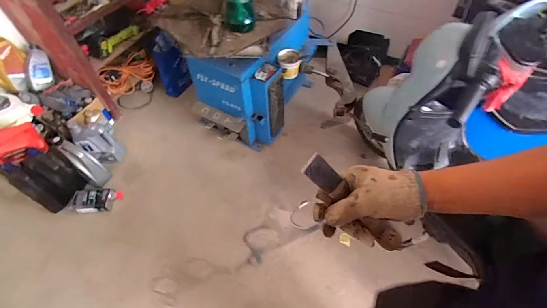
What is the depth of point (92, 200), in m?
1.54
